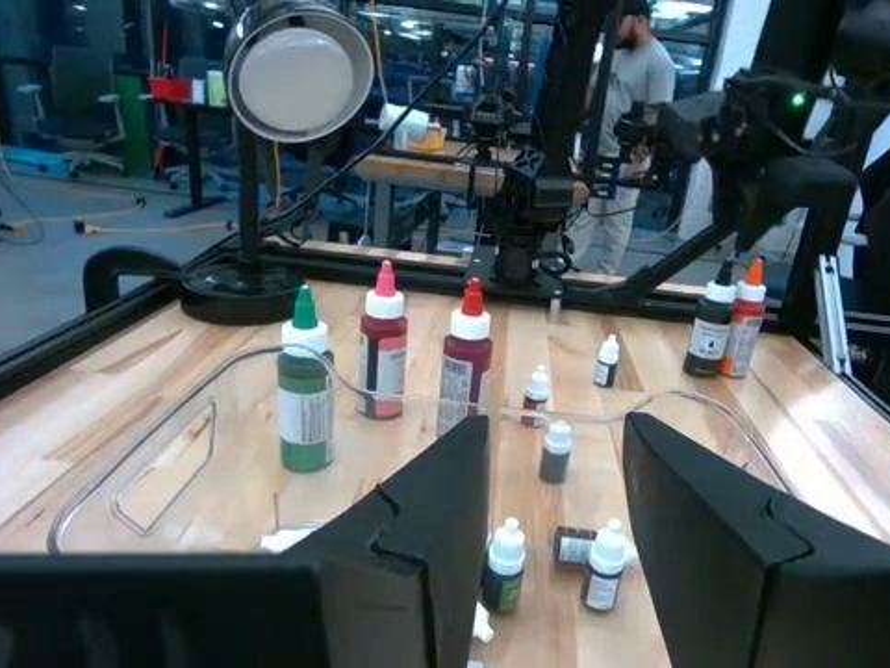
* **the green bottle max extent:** 12 centimeters
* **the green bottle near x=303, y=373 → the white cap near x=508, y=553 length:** 17 centimeters
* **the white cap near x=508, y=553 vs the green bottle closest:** the white cap
